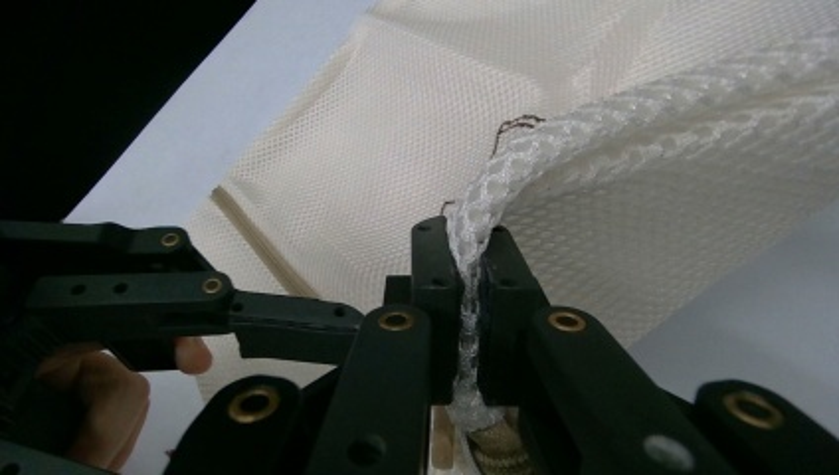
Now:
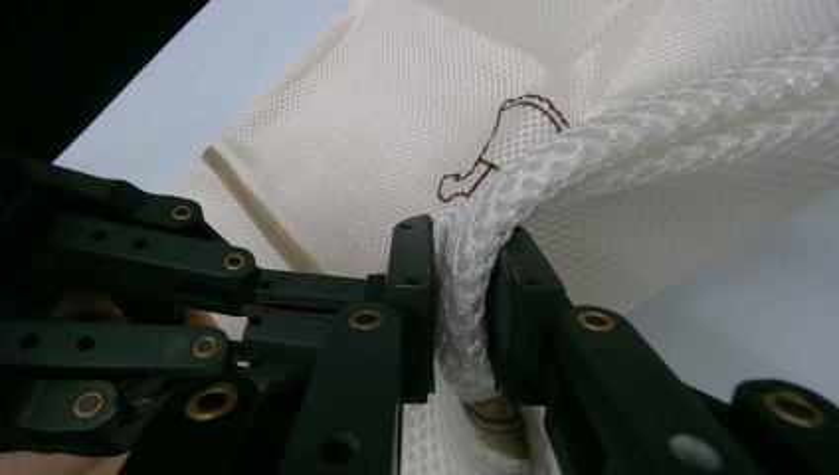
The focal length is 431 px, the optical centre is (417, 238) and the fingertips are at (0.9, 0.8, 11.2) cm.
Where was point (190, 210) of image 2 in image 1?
[178, 237]
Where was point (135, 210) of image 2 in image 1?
[127, 246]
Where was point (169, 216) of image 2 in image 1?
[159, 244]
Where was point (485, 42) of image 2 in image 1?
[480, 66]
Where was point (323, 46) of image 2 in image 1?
[323, 81]
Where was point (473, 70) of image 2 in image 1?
[470, 95]
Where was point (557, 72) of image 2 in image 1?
[552, 91]
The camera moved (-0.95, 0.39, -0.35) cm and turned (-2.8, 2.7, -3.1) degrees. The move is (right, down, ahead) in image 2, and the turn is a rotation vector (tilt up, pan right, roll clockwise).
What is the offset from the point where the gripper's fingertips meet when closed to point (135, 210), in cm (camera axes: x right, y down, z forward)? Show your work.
In image 1: (127, 246)
Lens distortion: small
Corrected for the turn = (127, 246) rotated by (2.8, -2.7, 3.1) degrees = (97, 208)
Shift in x = 97 − 135 = -38 px
Pixels from centre = 97 − 417 = -320 px
Depth = (focal length × move right − pixels from centre × move ahead) / shift = (431 × (-0.95) − (-320) × (-0.35)) / (-38) = (-409.45 − 112) / (-38) = -521.45 / (-38) = 13.7 cm
Right of the camera = (x − centre x) × depth / focal length = (135 − 417) × 13.7 / 431 = -9.0 cm
Down from the camera = (y − centre y) × depth / focal length = (210 − 238) × 13.7 / 431 = -0.9 cm
From the fingertips = (right, down, depth) − fingertips = (-9.0, -0.9, 13.7) − (0.9, 0.8, 11.2) = (-9.9, -1.7, 2.5) cm
Between the fingers? no
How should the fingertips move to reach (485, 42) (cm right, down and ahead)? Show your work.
In image 1: (480, 66)
Lens distortion: small
Corrected for the turn = (480, 66) rotated by (2.8, -2.7, 3.1) degrees = (470, 45)
Shift in x = 470 − 485 = -15 px
Pixels from centre = 470 − 417 = 53 px
Depth = (focal length × move right − pixels from centre × move ahead) / shift = (431 × (-0.95) − 53 × (-0.35)) / (-15) = (-409.45 − (-18.55)) / (-15) = -390.9 / (-15) = 26.1 cm
Right of the camera = (x − centre x) × depth / focal length = (485 − 417) × 26.1 / 431 = 4.1 cm
Down from the camera = (y − centre y) × depth / focal length = (42 − 238) × 26.1 / 431 = -11.9 cm
From the fingertips = (right, down, depth) − fingertips = (4.1, -11.9, 26.1) − (0.9, 0.8, 11.2) = (3.2, -12.7, 14.9) cm
Between the fingers? no
